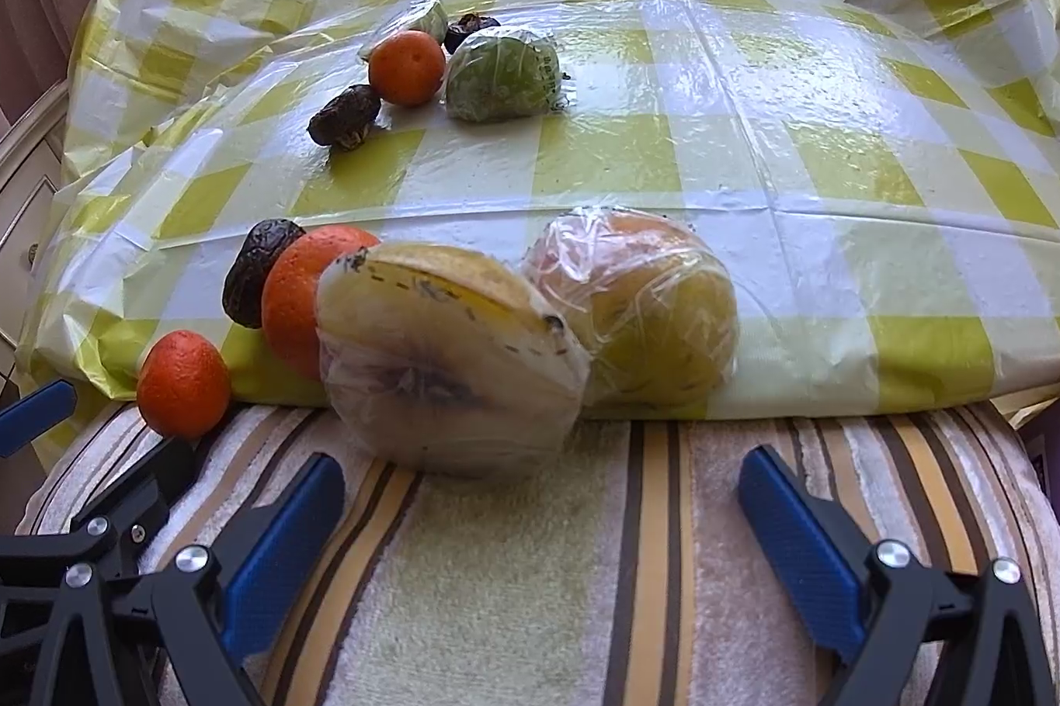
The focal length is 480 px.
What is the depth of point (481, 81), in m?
0.19
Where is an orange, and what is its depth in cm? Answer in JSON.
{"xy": [184, 377], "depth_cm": 12.0}
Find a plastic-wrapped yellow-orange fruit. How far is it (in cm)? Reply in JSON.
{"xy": [641, 290], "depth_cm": 10.7}
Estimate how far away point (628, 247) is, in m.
0.11
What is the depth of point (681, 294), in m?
0.11
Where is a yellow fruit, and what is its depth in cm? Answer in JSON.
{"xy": [447, 363], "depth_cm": 9.1}
